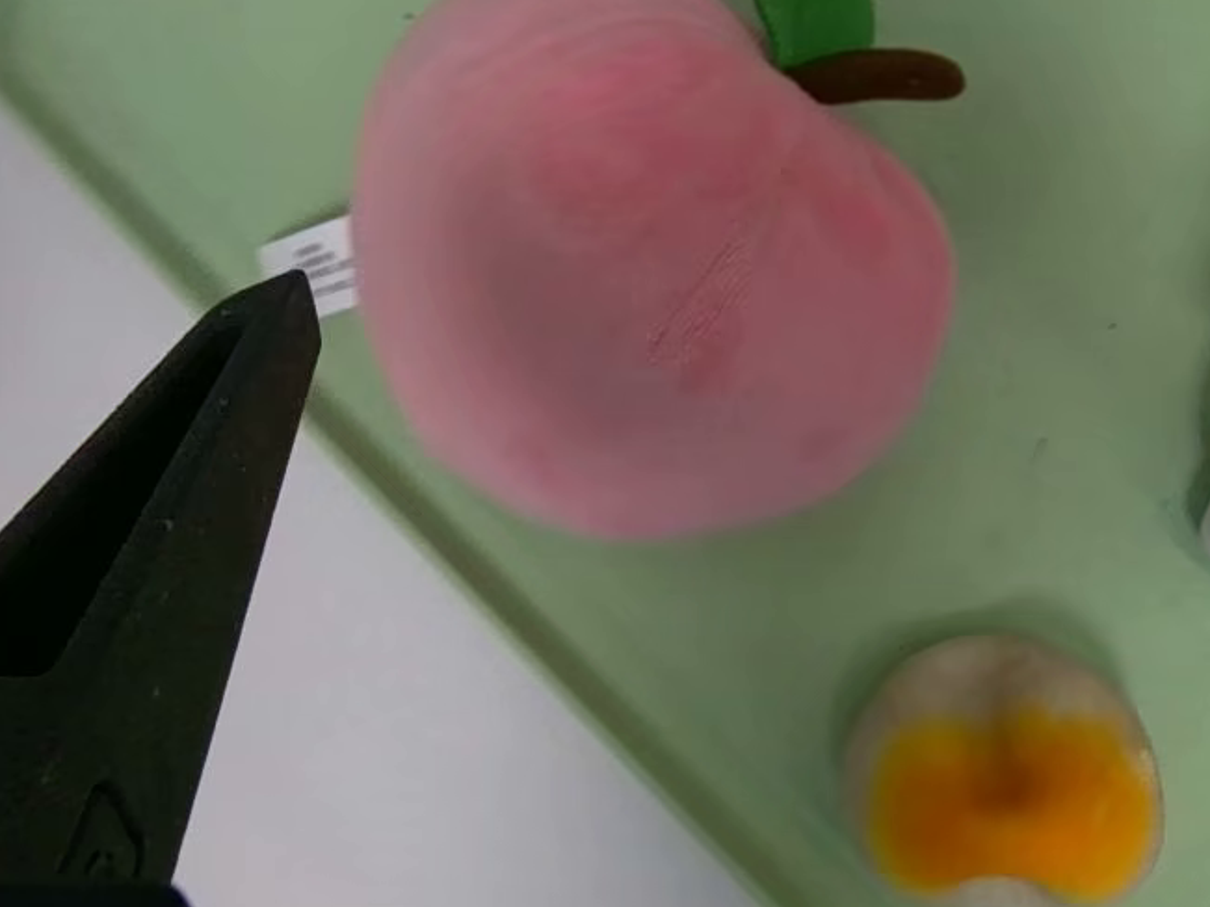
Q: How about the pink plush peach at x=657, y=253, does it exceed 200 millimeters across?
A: No
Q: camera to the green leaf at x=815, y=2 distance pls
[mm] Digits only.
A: 242
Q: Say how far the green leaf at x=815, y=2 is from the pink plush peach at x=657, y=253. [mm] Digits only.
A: 75
